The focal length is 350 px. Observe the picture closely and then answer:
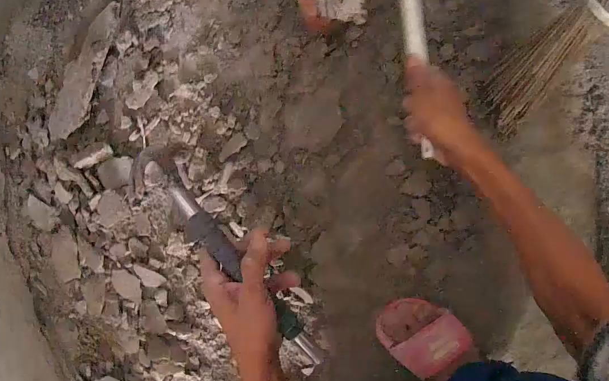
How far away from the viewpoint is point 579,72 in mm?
405

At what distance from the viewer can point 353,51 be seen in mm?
443

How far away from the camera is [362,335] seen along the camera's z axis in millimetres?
468

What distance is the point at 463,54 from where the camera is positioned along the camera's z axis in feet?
1.40

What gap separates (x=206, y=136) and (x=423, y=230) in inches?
12.63

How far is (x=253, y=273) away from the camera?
0.32 m

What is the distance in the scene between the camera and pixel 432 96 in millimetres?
356

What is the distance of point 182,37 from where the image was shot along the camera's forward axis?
45.8cm

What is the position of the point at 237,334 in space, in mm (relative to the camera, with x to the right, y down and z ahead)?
(-65, 129, 295)

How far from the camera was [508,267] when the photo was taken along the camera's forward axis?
0.44 meters

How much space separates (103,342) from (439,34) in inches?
28.60

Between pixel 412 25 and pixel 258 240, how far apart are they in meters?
0.31

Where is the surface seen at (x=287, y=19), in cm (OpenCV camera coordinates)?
(-3.0, -24.0, 44.5)

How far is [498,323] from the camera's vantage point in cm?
44.5

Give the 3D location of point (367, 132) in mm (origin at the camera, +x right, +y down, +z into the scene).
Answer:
(81, -77, 449)
